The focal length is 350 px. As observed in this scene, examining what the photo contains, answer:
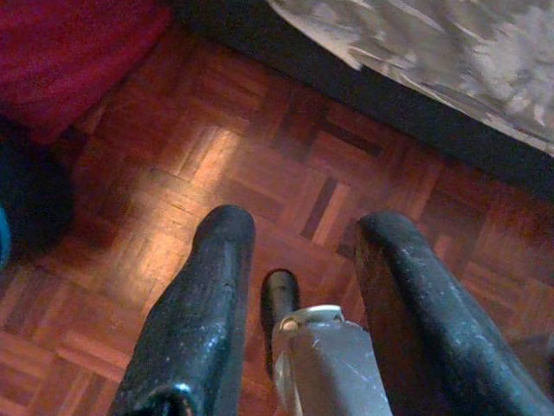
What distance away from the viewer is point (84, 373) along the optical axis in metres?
0.614

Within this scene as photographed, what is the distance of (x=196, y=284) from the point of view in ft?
0.210

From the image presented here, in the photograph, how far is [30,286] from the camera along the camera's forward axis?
615 millimetres

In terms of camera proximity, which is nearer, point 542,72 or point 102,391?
point 542,72

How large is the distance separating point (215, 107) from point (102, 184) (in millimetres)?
249

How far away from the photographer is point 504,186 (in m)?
0.691

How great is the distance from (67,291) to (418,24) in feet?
2.225

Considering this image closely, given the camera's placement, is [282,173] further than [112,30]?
Yes

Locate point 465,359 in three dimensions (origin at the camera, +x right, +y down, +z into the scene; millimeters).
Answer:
(29, 24, 54)

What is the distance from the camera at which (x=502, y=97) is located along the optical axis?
416 millimetres

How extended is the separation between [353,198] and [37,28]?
54.4cm

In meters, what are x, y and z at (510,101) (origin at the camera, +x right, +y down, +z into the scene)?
(0.278, -0.127, 0.417)

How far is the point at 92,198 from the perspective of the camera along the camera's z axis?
62.9cm

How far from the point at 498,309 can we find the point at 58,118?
0.874m

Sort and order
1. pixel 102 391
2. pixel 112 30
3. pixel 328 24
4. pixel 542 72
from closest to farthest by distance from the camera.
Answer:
pixel 542 72 → pixel 328 24 → pixel 112 30 → pixel 102 391

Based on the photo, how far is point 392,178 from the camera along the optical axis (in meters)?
0.676

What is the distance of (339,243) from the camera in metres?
0.663

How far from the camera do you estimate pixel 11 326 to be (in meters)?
0.611

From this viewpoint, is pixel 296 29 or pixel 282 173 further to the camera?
pixel 282 173

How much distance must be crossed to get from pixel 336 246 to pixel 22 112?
55.8 centimetres

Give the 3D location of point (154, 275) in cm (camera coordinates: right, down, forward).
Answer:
(-22.7, 12.3, 63.2)

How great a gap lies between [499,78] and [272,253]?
1.430 feet

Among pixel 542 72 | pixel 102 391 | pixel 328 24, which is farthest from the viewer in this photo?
pixel 102 391
